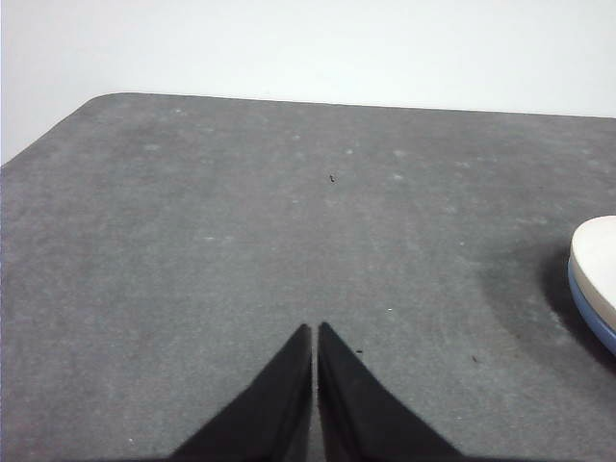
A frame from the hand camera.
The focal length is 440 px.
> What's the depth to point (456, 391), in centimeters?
I'd say 25.4 centimeters.
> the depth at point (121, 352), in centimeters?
Roughly 26.0 centimeters from the viewpoint.
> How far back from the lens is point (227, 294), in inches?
12.2 inches.
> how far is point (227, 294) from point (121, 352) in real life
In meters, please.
About 0.077 meters apart.
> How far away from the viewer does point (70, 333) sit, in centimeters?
Somewhere near 27.0 centimeters.
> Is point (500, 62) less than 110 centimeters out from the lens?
yes
